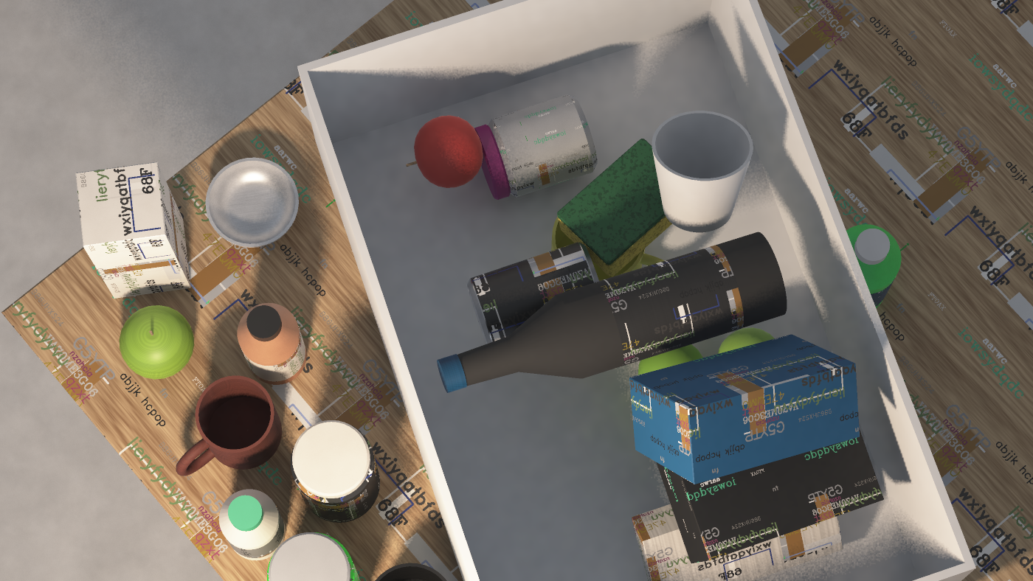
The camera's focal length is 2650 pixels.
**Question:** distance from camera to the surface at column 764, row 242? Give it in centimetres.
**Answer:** Approx. 228 cm.

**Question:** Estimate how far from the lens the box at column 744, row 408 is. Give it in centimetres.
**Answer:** Approx. 218 cm.

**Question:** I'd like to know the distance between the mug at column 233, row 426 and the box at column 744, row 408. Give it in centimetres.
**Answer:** Approx. 52 cm.

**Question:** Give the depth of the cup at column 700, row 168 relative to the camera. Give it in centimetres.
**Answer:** Approx. 235 cm.

